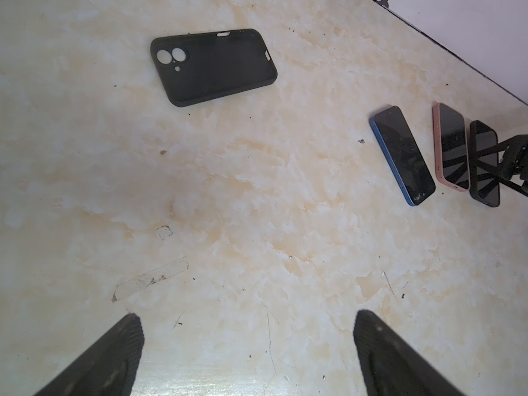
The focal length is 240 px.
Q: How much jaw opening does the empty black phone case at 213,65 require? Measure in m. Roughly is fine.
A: Looks like 0.08 m.
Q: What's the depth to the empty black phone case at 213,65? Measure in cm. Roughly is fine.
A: It's 29 cm away.
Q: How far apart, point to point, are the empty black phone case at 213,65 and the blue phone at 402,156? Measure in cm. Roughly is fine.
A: roughly 31 cm
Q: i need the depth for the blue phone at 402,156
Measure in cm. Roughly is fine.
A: It's 37 cm away.
